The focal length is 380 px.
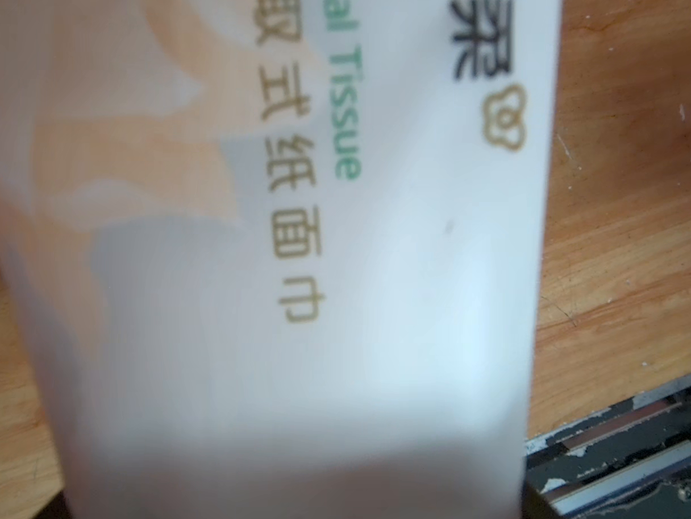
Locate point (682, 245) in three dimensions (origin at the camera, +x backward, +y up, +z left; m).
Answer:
(-0.322, 0.011, -0.248)

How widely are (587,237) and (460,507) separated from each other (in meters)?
0.28

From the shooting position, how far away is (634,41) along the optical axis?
0.30m

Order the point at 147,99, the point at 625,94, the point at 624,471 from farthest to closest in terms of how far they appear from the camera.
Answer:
the point at 624,471 → the point at 625,94 → the point at 147,99

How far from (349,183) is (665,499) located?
1.340ft

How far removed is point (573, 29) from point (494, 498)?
31.2 centimetres

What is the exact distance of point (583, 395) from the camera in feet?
1.00

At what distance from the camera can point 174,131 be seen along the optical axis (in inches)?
1.98

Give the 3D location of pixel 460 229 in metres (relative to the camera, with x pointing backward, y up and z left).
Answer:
(-0.059, 0.004, -0.016)

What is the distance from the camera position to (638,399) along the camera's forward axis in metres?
0.32

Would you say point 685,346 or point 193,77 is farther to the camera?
point 685,346

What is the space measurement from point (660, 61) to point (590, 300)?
172mm

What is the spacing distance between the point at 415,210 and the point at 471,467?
0.04 meters

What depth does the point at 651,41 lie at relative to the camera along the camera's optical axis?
30.2cm

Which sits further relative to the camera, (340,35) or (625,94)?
(625,94)

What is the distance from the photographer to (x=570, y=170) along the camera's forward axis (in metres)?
0.29

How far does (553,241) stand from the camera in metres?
0.29

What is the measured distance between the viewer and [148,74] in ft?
0.16

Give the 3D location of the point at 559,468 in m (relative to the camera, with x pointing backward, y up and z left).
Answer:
(-0.304, -0.138, -0.149)

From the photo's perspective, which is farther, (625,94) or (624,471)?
(624,471)

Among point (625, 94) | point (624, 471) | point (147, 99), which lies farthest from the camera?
point (624, 471)

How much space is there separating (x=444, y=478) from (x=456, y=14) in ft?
0.22

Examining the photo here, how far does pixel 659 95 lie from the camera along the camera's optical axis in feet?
1.01
